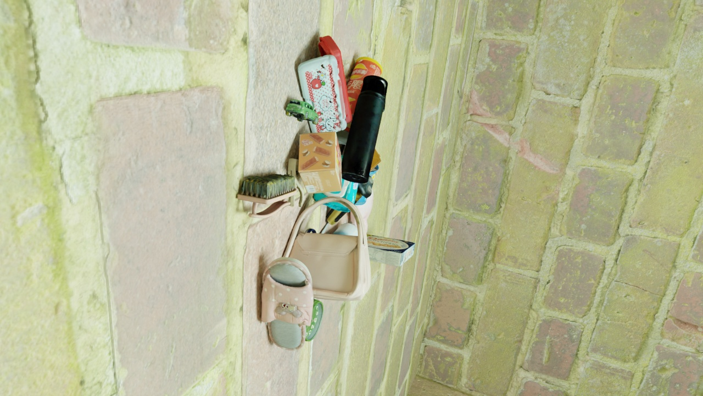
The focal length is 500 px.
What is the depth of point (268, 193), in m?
0.907
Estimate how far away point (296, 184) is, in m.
1.018
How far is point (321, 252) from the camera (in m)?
1.079
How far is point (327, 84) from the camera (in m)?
1.026
